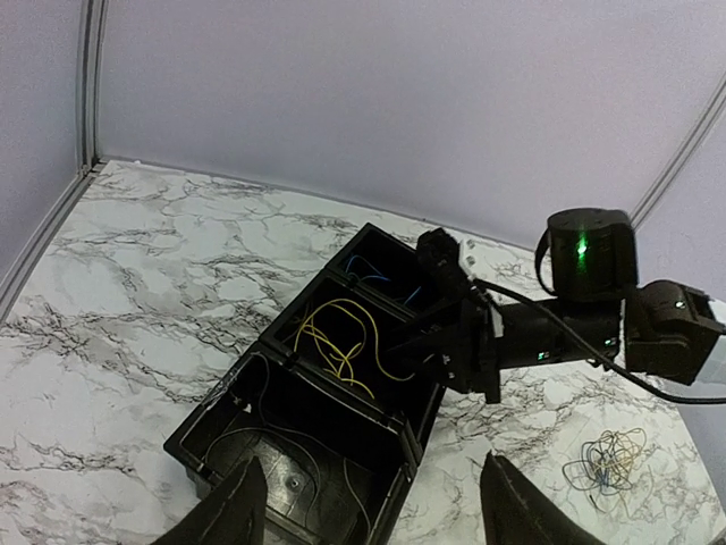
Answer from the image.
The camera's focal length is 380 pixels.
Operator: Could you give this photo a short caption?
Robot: Robot arm reaching into a divided bin of wires
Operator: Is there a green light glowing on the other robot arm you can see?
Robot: Yes, there is.
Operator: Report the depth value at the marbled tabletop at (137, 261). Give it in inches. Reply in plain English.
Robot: The camera is 16.0 inches from the marbled tabletop at (137, 261).
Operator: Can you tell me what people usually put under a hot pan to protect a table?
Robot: A trivet or heatproof mat
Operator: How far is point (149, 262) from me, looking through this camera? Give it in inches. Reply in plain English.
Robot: 16.3 inches.
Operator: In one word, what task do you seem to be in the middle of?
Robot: Sorting
